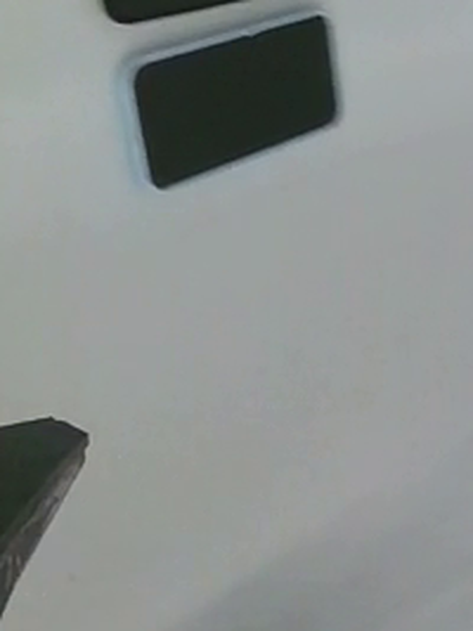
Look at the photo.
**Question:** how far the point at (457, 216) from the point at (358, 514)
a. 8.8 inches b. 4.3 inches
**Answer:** a

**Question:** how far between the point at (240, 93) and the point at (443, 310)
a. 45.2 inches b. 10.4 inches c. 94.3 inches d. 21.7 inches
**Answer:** b

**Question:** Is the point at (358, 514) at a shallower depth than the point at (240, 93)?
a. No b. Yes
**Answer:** a

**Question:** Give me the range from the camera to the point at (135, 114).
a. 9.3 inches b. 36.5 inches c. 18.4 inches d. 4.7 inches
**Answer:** c

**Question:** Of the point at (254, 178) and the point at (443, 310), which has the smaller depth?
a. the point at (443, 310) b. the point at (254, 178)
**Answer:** b

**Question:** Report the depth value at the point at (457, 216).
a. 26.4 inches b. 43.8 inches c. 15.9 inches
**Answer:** a

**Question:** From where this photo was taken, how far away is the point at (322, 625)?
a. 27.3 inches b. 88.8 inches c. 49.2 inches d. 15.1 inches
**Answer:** a

